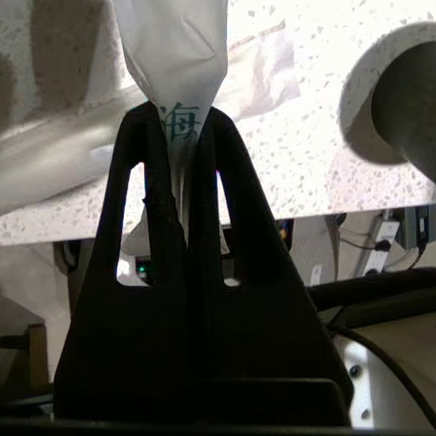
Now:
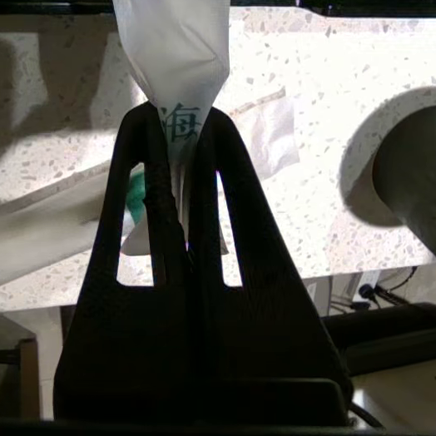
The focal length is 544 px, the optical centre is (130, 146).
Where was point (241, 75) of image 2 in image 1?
[242, 9]
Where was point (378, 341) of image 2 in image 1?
[381, 298]
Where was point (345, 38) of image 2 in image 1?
out of view
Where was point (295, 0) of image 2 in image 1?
out of view
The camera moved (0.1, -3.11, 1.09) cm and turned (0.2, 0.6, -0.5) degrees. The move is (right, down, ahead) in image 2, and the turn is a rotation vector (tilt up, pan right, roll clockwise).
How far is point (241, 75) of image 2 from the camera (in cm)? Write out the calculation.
Match in image 1: (242, 9)
Lens distortion: small
With the camera's turn undone = (242, 9) rotated by (-0.2, -0.6, 0.5) degrees = (237, 12)
Parallax in y = 12 − 75 = -63 px
Pixels from centre = 12 − 146 = -134 px
Depth = (focal length × move down − pixels from centre × move ahead) / parallax = (544 × (-3.11) − (-134) × 1.09) / (-63) = (-1691.84 − (-146.06)) / (-63) = -1545.78 / (-63) = 24.5 cm
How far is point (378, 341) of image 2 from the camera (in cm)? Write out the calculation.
Match in image 1: (381, 298)
Lens distortion: small
With the camera's turn undone = (381, 298) rotated by (-0.2, -0.6, 0.5) degrees = (373, 301)
Parallax in y = 301 − 341 = -40 px
Pixels from centre = 301 − 146 = 155 px
Depth = (focal length × move down − pixels from centre × move ahead) / parallax = (544 × (-3.11) − 155 × 1.09) / (-40) = (-1691.84 − 168.95) / (-40) = -1860.79 / (-40) = 46.5 cm
